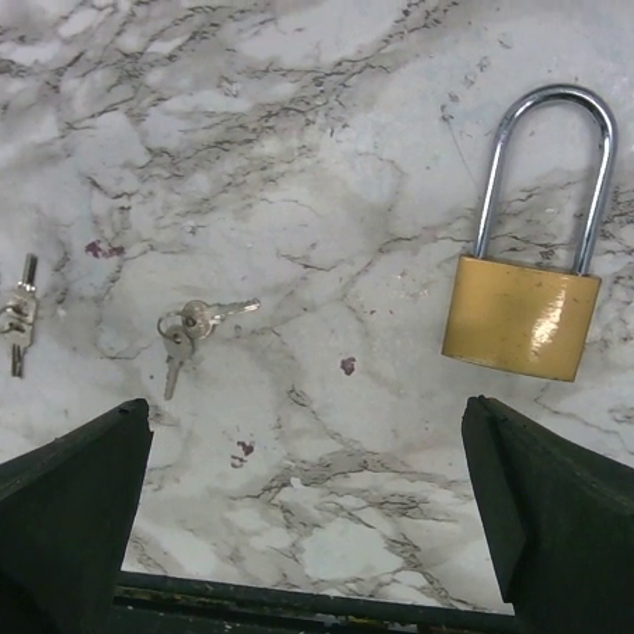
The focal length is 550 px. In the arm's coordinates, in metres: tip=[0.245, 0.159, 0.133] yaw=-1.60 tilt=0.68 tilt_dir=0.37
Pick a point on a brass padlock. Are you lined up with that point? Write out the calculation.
Brass padlock: pixel (521, 326)
Spot straight below the gripper: (396, 322)
Offset right in the picture ≈ 0.055 m
Offset up in the picture ≈ 0.004 m
Picture right, in the arm's axes = (cos(yaw), sin(yaw)) = (cos(-1.60), sin(-1.60)) = (-0.029, -1.000)
Picture up, in the arm's axes = (-sin(yaw), cos(yaw)) = (1.000, -0.029)
Move = offset right × picture right + offset up × picture up = 0.055 × (-0.029, -1.000) + 0.004 × (1.000, -0.029) = (0.002, -0.055) m
Target = tip + move = (0.245, 0.159) + (0.002, -0.055) = (0.247, 0.104) m
Length of the move = √(0.002² + (-0.055)²) = 0.055 m
Lined up (within 0.02 m)? 0.055 ≥ 0.02, so no
